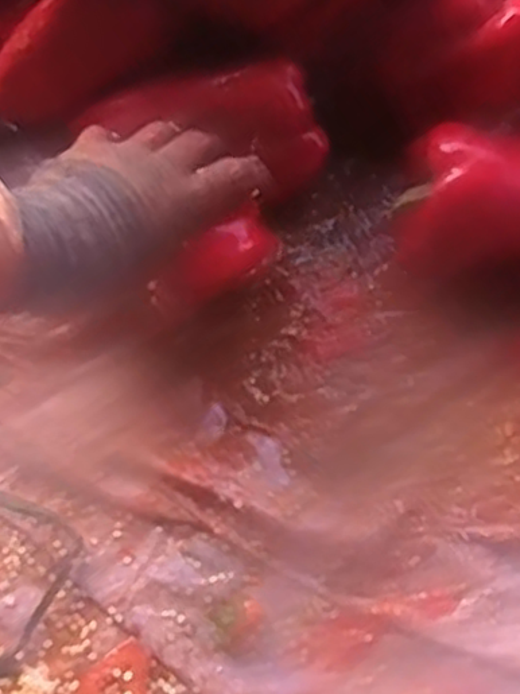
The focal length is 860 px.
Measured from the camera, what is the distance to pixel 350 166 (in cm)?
55.0

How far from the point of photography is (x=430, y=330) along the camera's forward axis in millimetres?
521

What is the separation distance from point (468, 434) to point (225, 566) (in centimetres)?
15.8

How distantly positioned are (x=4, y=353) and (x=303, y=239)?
7.71 inches

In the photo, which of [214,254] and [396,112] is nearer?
[214,254]

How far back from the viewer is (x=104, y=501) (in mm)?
503

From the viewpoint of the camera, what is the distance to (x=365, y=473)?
49.7cm

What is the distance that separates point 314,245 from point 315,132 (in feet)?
0.231

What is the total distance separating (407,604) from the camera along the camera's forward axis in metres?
0.465

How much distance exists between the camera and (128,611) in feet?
1.581

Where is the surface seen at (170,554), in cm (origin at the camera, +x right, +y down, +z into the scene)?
(-4.9, 11.6, 49.0)

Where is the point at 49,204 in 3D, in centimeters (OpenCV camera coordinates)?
(-9.7, -6.7, 41.6)

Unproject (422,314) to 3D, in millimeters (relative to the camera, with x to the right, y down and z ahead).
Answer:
(101, -20, 525)

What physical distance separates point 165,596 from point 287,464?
0.099m

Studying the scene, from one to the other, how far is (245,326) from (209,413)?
5.9cm

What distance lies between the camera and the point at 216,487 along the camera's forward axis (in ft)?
1.576

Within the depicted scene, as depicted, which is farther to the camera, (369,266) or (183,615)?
(369,266)

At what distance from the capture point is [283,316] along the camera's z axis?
53.6 centimetres

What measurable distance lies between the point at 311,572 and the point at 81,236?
8.54 inches

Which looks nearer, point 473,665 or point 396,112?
point 473,665

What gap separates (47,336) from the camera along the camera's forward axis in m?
0.544
